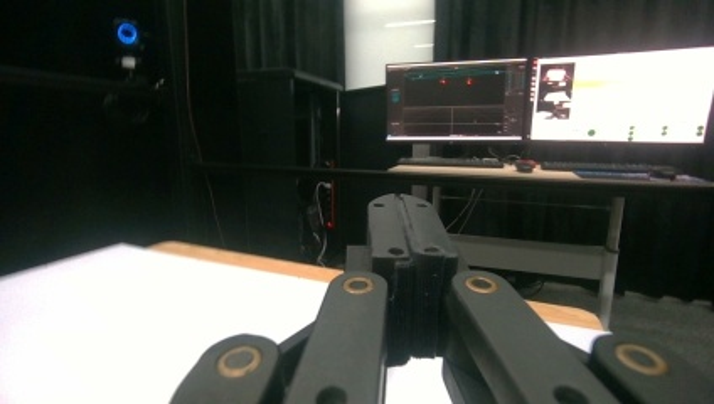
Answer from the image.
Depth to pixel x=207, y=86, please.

5.2 feet

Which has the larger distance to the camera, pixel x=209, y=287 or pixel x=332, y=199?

Pixel x=332, y=199

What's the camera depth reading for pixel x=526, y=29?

6.5 feet

